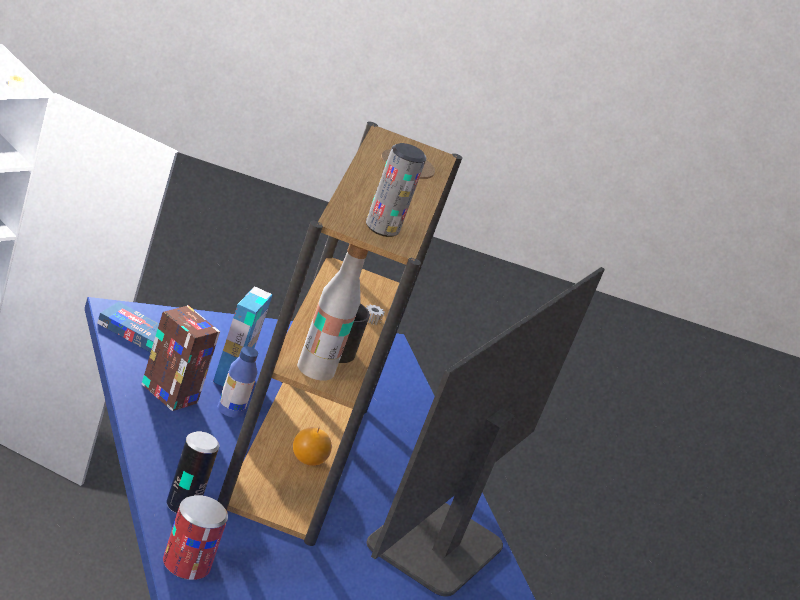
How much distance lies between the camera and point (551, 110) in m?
5.515

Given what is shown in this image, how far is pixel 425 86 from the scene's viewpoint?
5510mm

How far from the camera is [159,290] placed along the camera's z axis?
4.870 m

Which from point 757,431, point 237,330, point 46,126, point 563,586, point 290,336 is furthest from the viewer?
point 757,431

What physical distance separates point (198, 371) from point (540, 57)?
2.872m

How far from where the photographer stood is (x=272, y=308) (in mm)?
4991

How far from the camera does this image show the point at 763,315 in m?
5.809

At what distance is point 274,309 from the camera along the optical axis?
196.43 inches

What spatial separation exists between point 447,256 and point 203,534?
10.830 feet

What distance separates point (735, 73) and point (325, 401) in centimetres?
285.4

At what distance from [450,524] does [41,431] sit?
1578 mm

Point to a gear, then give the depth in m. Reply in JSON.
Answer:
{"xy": [375, 314], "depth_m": 2.744}

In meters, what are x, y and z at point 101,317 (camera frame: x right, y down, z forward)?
(-0.541, 0.032, 2.994)

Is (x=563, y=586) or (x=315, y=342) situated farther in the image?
(x=563, y=586)

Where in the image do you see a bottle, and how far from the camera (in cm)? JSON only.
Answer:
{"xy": [239, 383], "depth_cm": 285.1}

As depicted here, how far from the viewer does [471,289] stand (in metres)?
5.515

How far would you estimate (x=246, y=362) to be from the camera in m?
2.842

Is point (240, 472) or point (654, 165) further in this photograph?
point (654, 165)

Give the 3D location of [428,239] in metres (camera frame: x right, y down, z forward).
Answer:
(0.049, -0.105, 2.854)
